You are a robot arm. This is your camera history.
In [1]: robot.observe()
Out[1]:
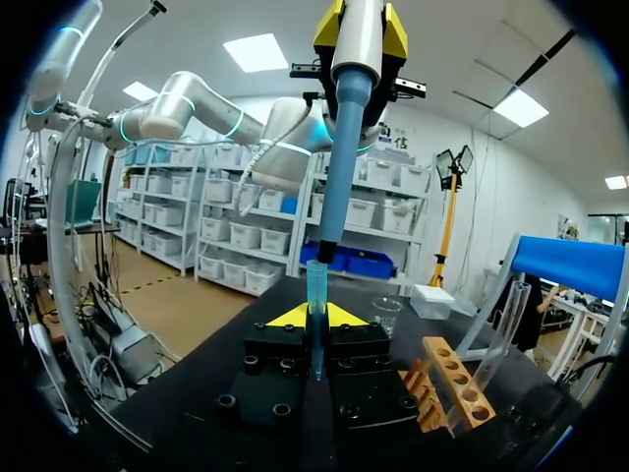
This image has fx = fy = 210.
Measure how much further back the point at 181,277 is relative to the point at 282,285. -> Approximately 4.7 ft.
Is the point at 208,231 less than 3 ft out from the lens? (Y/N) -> N.
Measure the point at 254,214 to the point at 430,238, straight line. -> Approximately 7.1 ft.
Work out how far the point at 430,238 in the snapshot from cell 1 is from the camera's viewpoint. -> Approximately 7.2 ft.
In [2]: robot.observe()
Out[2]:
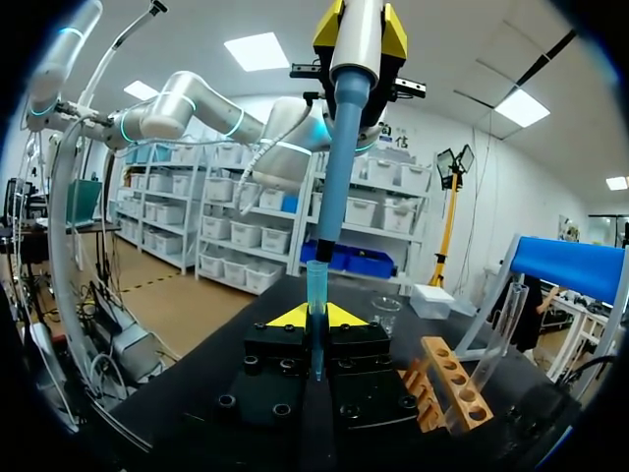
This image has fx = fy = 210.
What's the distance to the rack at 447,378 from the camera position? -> Approximately 0.5 ft.
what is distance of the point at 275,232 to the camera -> Approximately 6.5 ft.
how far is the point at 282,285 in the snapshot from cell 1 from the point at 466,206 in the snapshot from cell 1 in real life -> Approximately 8.2 ft.
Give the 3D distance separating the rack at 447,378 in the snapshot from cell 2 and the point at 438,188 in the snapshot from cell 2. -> Approximately 8.1 ft.
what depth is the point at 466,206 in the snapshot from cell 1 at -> Approximately 6.9 ft.
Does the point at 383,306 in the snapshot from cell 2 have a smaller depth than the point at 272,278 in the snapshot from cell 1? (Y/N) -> Y.
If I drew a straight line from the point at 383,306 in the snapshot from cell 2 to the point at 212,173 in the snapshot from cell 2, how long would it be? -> Approximately 9.0 ft.
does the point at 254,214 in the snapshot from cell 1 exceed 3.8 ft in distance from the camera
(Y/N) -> Y.
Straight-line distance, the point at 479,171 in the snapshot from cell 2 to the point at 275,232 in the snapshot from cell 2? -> Approximately 8.7 ft.
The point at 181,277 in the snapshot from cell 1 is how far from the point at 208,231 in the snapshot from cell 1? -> Approximately 2.3 ft.
